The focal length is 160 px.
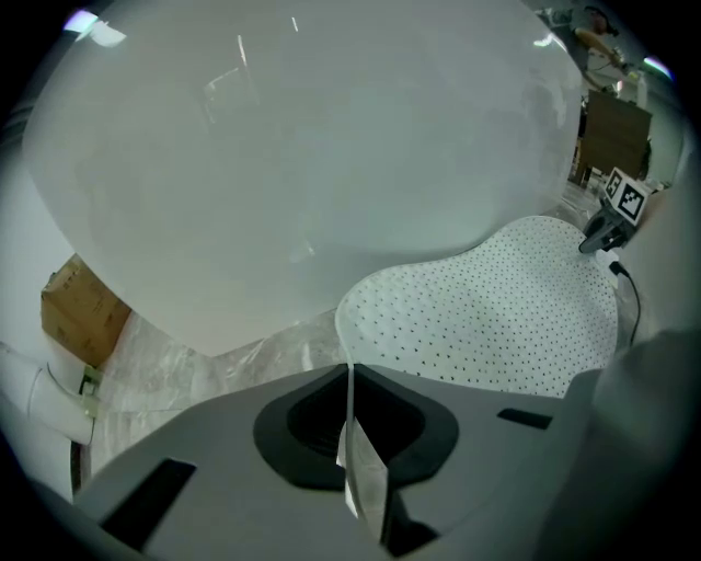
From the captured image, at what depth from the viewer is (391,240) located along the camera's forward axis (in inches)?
9.67

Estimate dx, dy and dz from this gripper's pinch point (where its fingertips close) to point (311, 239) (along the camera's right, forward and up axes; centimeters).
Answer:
(-5.7, 9.3, 10.5)

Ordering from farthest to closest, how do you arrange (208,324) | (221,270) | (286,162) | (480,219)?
(480,219), (208,324), (221,270), (286,162)

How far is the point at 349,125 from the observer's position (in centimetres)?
13.4

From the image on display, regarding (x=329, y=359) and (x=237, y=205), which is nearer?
(x=237, y=205)

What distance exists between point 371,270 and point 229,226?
0.210 metres

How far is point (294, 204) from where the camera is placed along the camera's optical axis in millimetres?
168

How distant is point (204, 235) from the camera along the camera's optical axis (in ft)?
0.484

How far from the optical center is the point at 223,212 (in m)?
0.143

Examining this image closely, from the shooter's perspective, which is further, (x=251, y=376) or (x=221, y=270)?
(x=251, y=376)

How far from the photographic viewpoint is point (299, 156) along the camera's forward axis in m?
0.140

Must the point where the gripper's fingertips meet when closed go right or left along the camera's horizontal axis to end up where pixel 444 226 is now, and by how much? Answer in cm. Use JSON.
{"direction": "right", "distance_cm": 15.6}

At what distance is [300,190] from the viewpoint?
0.528 ft

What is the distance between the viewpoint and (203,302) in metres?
0.198

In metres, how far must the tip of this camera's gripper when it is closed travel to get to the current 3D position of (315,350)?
0.180

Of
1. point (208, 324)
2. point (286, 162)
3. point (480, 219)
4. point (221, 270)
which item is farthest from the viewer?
point (480, 219)

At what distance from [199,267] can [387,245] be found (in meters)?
0.263

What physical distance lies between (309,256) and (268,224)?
0.068 meters

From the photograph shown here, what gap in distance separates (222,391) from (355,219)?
399 millimetres

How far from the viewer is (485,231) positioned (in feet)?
1.027

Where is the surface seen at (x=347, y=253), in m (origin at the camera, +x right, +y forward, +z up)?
(-0.004, 0.235, 0.038)

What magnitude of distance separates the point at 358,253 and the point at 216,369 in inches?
14.95

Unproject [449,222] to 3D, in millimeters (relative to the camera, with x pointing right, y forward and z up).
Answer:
(176, 261, 102)

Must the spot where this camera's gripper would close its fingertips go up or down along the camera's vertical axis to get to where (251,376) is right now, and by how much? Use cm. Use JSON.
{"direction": "down", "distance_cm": 12.6}

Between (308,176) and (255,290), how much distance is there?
0.550ft

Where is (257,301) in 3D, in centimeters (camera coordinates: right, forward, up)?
(-14.2, 23.5, -3.3)

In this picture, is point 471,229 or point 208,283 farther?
point 471,229
